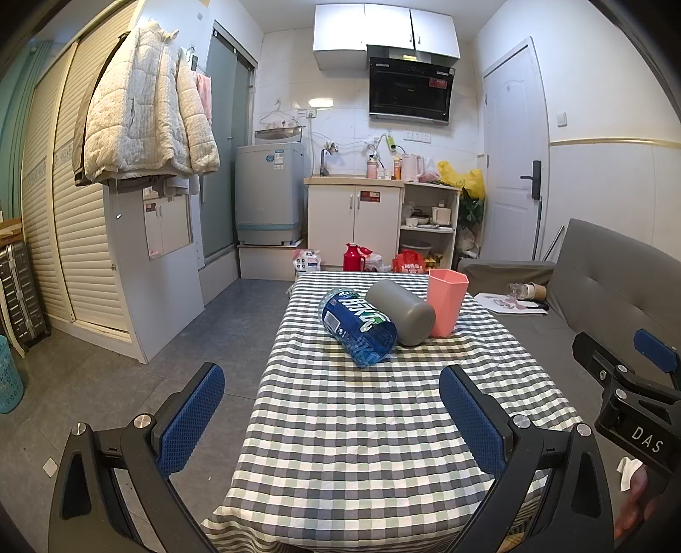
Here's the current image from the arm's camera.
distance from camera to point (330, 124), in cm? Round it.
203 cm
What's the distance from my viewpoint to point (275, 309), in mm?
1617 mm
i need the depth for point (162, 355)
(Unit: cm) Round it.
109 cm
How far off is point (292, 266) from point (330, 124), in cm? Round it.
135 cm
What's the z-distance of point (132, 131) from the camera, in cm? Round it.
61 cm
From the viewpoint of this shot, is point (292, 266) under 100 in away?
yes
